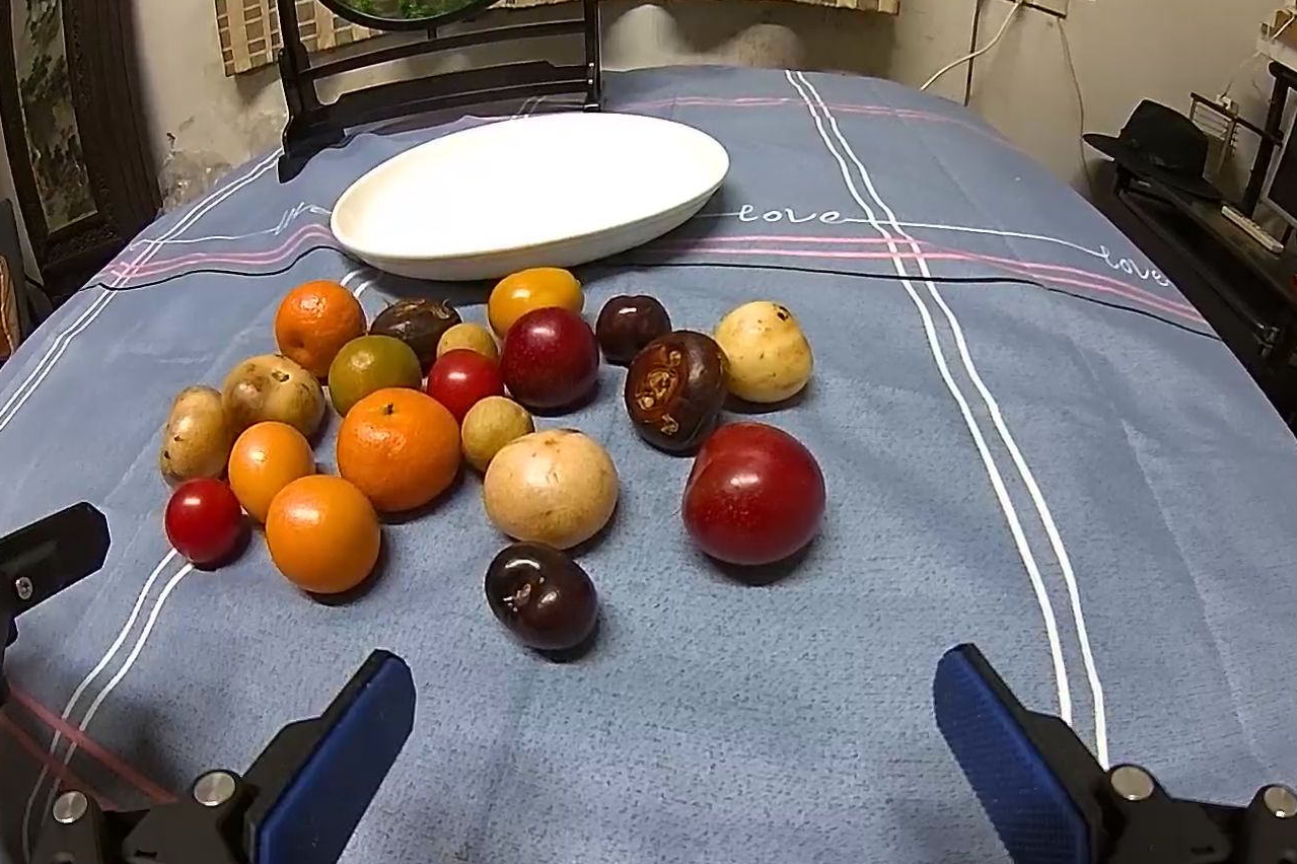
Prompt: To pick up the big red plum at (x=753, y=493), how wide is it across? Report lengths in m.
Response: 0.039 m

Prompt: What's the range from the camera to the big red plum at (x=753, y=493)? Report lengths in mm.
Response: 166 mm

